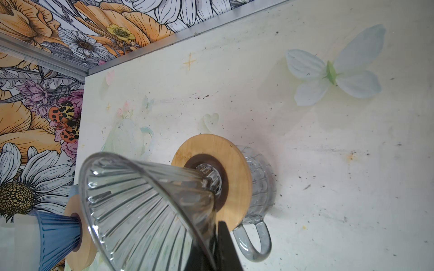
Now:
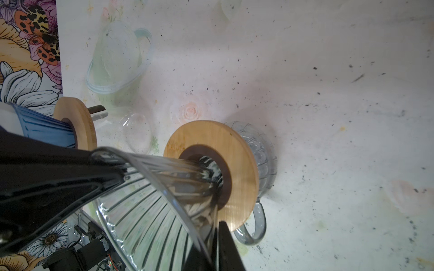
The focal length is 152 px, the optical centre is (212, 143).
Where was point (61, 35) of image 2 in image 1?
[83, 122]
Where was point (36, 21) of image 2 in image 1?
[65, 112]
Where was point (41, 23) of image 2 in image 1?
[69, 112]
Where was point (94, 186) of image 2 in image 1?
moved
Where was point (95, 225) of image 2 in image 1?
out of view
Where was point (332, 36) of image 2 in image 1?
[281, 153]
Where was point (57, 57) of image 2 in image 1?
[76, 136]
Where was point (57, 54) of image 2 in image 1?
[77, 134]
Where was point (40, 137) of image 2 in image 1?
[54, 240]
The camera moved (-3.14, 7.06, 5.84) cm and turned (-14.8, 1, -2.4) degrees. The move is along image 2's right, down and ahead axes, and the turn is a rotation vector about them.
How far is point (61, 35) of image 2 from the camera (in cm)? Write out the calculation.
Match in image 1: (83, 122)
Lens distortion: small, but non-square pixels can throw off triangulation
Estimated depth ≈ 46.3 cm
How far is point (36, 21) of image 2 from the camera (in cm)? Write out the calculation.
Match in image 1: (65, 112)
Lens distortion: small, but non-square pixels can throw off triangulation
Estimated depth ≈ 47.9 cm
